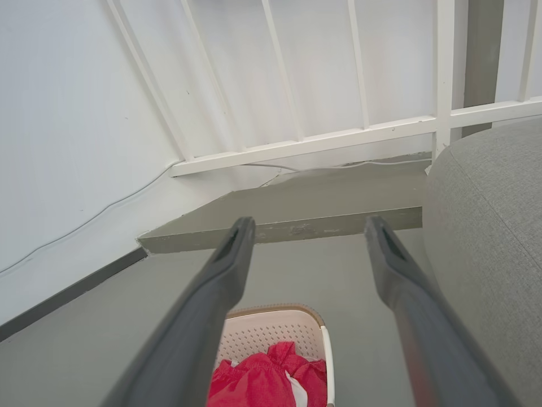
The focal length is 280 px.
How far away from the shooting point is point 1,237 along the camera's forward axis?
0.826m

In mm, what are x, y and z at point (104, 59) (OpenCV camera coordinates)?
(-462, -400, 802)

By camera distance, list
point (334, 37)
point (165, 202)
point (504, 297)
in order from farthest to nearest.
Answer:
point (165, 202)
point (334, 37)
point (504, 297)

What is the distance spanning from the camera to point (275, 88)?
84.5cm

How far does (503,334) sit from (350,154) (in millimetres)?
819

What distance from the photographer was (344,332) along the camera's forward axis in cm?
55.8

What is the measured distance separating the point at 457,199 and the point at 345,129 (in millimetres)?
497

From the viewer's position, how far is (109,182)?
913mm

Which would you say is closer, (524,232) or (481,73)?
(524,232)

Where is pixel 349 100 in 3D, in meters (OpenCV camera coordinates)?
(0.236, -0.308, 0.804)

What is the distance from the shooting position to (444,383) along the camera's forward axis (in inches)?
2.12

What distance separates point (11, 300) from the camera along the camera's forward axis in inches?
35.03

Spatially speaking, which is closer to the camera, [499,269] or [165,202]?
[499,269]

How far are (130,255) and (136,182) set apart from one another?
269 millimetres

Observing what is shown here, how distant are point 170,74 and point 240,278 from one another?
95.3cm

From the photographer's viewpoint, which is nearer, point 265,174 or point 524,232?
point 524,232

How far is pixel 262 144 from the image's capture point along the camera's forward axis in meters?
0.943

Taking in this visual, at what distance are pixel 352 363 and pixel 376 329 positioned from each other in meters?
0.087

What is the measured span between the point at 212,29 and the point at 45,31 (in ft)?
1.347

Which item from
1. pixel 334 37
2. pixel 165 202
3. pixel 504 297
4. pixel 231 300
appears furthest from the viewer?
pixel 165 202

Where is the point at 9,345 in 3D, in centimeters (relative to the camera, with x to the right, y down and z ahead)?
(-78.3, 42.5, 86.9)

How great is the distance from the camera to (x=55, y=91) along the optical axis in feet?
2.550

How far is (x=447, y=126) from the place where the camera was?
0.703 m
